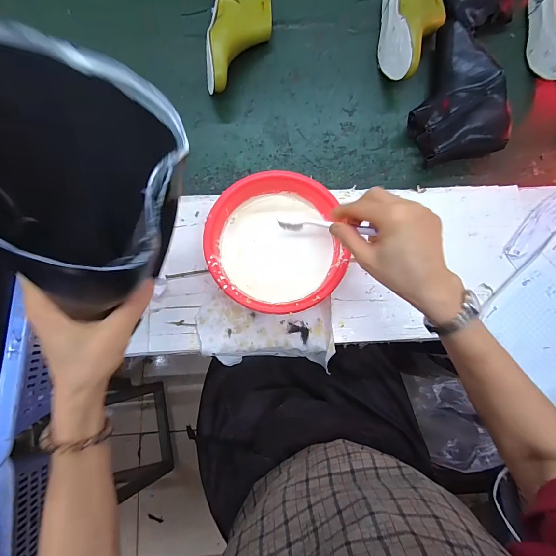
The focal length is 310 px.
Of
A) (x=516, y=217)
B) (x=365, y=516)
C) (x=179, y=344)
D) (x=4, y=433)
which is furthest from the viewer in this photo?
(x=516, y=217)

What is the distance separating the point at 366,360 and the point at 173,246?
0.37 meters

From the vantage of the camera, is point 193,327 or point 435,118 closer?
point 193,327

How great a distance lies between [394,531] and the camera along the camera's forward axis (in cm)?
20.2

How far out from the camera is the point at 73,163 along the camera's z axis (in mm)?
221

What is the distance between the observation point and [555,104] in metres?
0.59

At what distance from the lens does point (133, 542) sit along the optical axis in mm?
1044

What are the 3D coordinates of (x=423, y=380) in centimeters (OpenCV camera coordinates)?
(25.7, 18.2, 54.8)

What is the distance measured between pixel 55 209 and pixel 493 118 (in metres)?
0.64

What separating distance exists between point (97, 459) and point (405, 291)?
32.5cm

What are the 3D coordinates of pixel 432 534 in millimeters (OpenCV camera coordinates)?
(99, 165, 199)

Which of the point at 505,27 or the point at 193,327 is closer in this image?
the point at 193,327

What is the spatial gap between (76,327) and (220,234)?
0.24 m

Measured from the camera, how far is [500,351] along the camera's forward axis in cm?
29.2

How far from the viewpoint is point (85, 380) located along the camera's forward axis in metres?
0.25

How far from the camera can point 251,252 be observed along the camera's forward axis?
0.46m

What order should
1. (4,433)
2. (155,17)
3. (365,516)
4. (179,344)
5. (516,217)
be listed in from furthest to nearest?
(155,17) → (516,217) → (179,344) → (4,433) → (365,516)

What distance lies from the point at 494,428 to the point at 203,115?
0.63 meters

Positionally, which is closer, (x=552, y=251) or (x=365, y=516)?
(x=365, y=516)

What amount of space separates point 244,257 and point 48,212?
0.884 feet

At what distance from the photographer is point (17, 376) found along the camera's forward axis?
0.31m

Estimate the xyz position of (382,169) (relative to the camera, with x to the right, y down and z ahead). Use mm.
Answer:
(185, -192, 548)

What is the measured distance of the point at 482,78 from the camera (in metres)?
0.53
